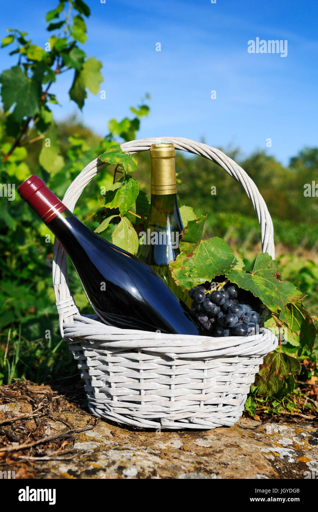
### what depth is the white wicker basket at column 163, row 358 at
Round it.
59 cm.

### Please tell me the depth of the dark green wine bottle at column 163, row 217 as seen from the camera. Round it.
74 cm.

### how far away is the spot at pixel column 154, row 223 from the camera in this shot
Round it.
75 cm.

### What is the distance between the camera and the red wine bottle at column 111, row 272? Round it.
68 cm.

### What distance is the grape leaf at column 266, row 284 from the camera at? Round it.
65 cm.

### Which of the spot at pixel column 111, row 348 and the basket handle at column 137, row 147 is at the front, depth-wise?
The spot at pixel column 111, row 348.

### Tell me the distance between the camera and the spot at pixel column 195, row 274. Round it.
64 cm.

